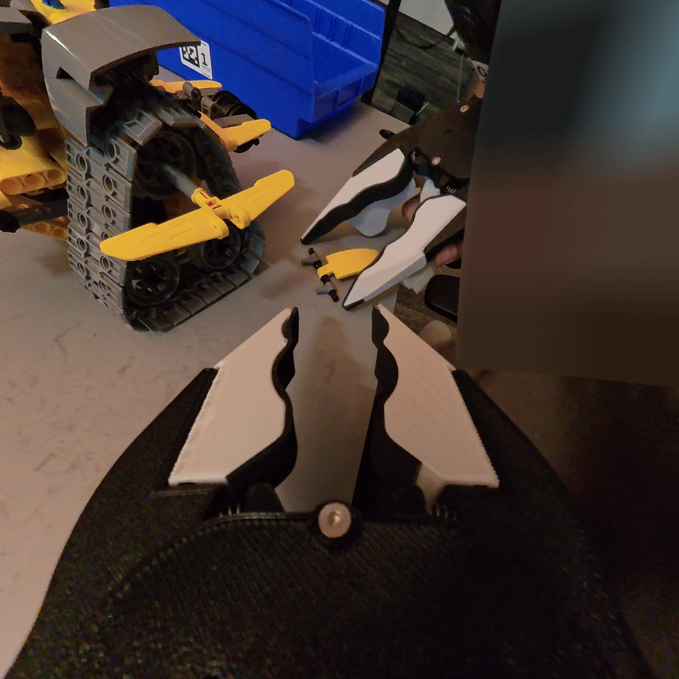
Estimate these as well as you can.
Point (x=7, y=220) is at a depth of 5.1 inches.
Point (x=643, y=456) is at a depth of 4.8 inches.
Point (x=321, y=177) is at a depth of 12.3 inches.
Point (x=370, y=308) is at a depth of 9.2 inches.
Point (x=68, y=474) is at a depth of 5.0 inches.
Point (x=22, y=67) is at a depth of 4.1 inches.
